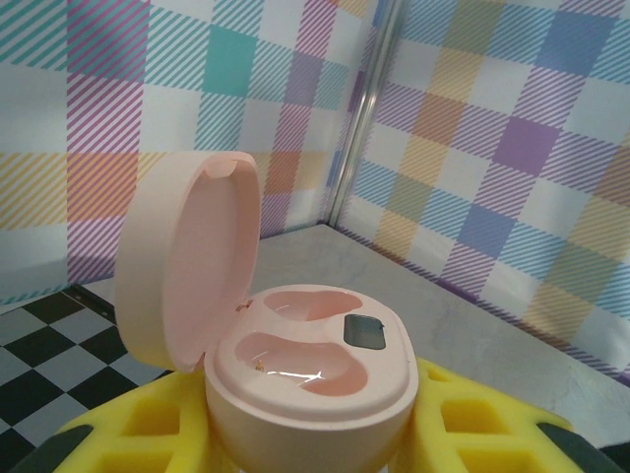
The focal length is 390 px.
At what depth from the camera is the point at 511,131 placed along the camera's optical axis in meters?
0.718

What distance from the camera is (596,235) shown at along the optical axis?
26.21 inches

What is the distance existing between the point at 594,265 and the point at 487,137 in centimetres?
29.7

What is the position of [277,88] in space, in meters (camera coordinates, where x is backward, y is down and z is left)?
(-0.654, -0.253, 0.055)

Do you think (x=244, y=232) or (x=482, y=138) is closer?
(x=244, y=232)

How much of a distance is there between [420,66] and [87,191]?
66.8cm

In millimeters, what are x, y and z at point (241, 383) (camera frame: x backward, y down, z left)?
(-61, 23, 11)

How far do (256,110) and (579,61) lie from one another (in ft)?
1.795

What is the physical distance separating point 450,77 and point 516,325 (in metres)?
0.512

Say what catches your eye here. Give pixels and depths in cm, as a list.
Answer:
- pale pink charging case (315, 369): 7.0 cm

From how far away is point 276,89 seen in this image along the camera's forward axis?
0.655 metres

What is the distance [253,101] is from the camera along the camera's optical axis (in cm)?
62.7

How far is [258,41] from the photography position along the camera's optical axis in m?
0.582

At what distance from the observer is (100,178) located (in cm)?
48.2

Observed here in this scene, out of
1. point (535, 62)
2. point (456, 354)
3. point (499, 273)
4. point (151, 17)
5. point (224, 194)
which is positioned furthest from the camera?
point (499, 273)

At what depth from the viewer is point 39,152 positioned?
41.7cm

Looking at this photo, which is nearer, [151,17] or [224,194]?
[224,194]

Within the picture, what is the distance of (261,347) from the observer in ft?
0.242
